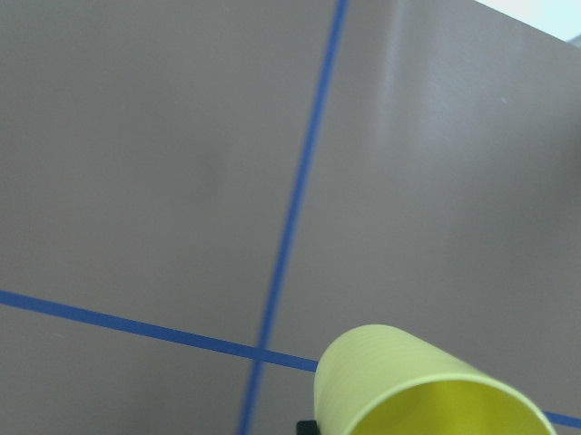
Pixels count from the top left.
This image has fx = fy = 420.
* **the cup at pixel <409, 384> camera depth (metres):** 0.139
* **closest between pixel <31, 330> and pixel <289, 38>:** pixel <31, 330>
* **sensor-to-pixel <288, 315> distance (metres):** 0.367
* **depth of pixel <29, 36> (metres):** 0.329
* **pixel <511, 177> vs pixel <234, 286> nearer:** pixel <234, 286>
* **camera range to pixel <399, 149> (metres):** 0.401
